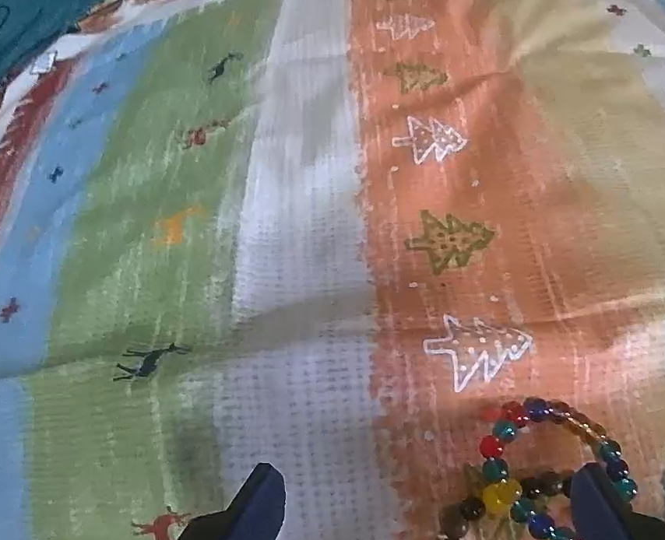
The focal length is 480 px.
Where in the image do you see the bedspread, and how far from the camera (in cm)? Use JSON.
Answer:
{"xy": [302, 273], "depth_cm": 22.7}

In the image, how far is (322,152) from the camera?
0.885ft

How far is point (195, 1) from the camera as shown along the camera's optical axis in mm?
451

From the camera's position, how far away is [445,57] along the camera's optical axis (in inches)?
12.21

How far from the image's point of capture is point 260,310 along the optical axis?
21.8cm

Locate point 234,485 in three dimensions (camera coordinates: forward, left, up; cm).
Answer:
(17.1, 4.1, -8.1)

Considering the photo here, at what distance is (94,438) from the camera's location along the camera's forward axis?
0.640 feet

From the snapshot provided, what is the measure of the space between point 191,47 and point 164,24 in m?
0.095

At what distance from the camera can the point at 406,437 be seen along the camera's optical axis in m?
0.173

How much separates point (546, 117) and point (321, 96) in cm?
14.1

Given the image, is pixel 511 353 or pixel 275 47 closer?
pixel 511 353

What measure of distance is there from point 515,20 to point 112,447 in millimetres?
397

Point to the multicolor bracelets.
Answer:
(539, 526)

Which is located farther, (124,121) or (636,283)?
(124,121)

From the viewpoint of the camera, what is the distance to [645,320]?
17.6 centimetres

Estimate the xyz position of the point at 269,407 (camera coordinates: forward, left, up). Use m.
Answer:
(0.182, 0.026, -0.053)

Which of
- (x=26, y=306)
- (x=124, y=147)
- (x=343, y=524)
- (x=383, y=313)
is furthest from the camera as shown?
(x=124, y=147)

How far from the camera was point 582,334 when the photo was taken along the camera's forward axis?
0.586ft

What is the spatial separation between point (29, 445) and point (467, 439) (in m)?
0.219
